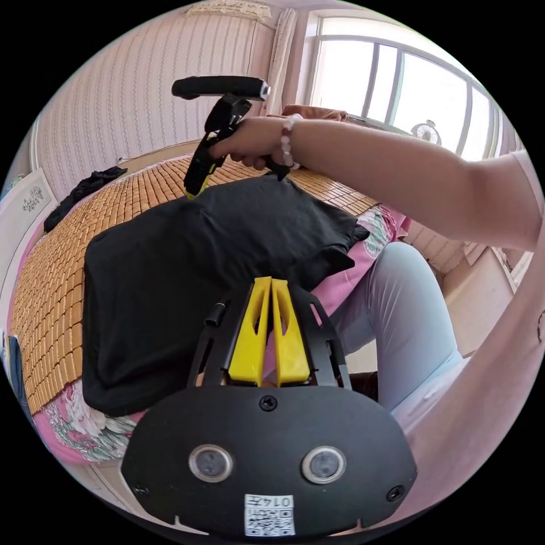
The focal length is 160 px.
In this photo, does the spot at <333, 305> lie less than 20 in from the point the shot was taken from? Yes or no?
Yes.
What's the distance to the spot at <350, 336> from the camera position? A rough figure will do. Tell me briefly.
Estimated at 17 in.
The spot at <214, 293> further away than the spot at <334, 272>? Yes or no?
No.
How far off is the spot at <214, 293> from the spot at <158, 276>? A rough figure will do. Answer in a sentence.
The distance is about 3 in.
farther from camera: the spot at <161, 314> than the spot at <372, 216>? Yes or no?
No.
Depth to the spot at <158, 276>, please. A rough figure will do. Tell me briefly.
Approximately 7 in.
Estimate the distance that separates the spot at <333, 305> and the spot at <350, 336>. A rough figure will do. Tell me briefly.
Roughly 11 in.
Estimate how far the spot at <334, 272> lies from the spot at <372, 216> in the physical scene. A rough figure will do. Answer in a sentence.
The distance is about 11 in.
